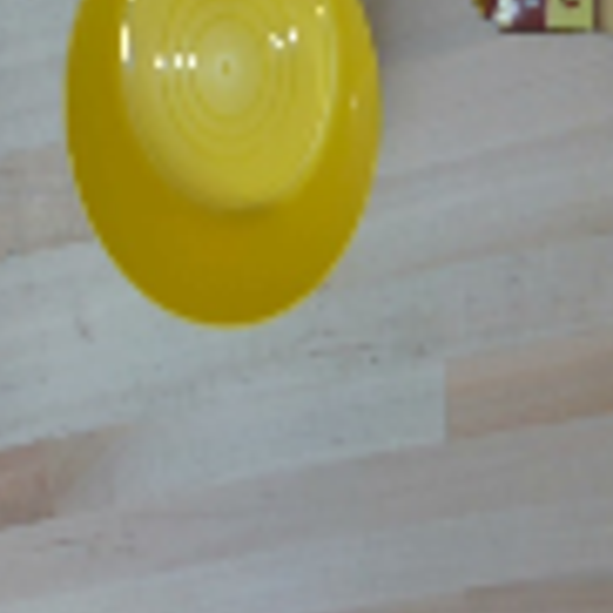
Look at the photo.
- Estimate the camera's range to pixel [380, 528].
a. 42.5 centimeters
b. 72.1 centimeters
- a.
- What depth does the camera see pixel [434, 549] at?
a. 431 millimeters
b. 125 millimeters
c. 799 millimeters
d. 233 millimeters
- a.
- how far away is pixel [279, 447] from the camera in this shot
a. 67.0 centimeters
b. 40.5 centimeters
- b.
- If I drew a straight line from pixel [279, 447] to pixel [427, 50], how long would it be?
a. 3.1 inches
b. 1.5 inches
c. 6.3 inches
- c.
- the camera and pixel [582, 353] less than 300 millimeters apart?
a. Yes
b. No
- b.
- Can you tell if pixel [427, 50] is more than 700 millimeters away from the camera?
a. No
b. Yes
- a.
